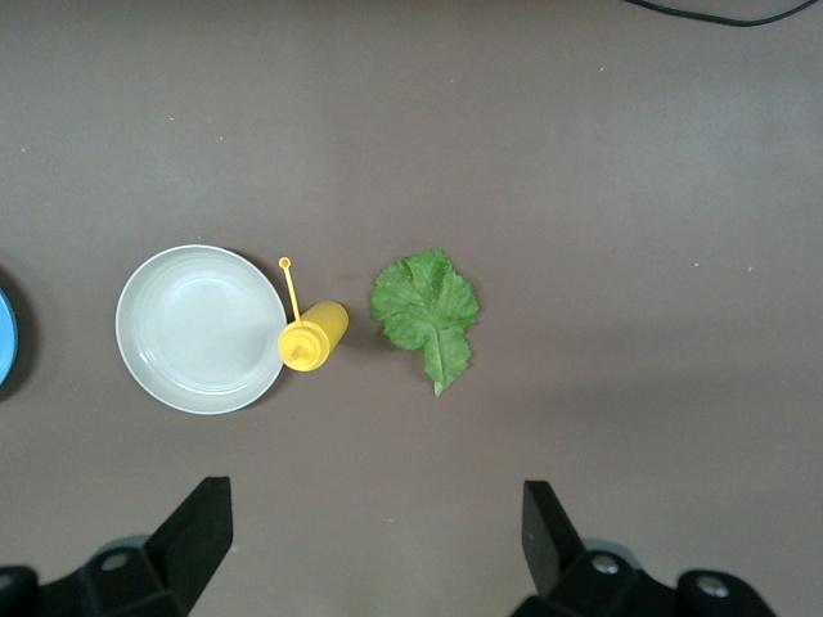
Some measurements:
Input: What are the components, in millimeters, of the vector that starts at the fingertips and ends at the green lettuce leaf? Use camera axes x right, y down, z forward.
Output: [23, -66, 404]
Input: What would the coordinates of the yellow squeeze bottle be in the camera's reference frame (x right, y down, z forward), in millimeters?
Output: [-95, 27, 438]
